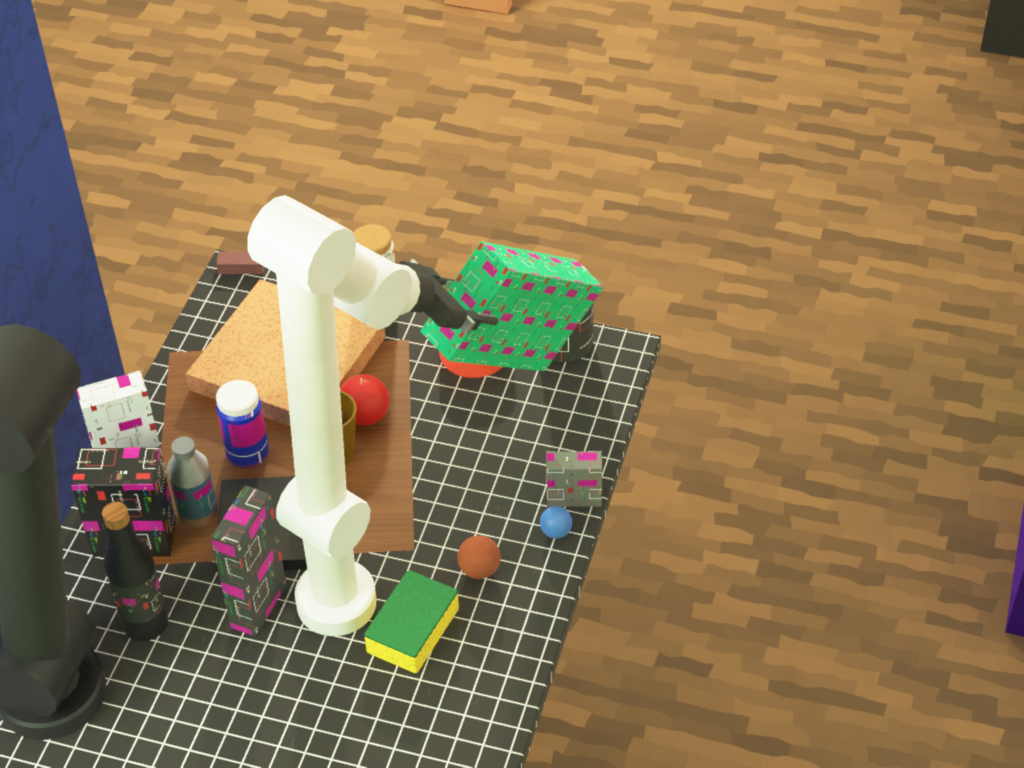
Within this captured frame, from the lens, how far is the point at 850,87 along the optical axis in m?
4.168

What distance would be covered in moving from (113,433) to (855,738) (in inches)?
51.20

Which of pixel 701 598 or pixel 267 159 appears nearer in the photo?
pixel 701 598

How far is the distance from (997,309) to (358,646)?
1.758 meters

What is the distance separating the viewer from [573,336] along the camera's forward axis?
8.983 feet

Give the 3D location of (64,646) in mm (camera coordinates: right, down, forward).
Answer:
(-538, 316, 2308)

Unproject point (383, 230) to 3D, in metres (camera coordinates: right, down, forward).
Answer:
(-0.185, -0.221, 2.759)

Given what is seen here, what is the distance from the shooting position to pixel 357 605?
2459 millimetres

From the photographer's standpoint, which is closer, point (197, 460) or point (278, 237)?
point (278, 237)

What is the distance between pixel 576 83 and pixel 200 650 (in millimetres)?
2073

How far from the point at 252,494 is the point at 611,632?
1.015m

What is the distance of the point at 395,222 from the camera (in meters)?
3.909

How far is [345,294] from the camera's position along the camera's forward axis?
216.8 centimetres

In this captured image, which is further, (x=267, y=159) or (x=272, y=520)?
(x=267, y=159)

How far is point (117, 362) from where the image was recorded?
3.237m

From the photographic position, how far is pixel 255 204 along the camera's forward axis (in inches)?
155.63

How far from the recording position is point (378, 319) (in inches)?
87.98

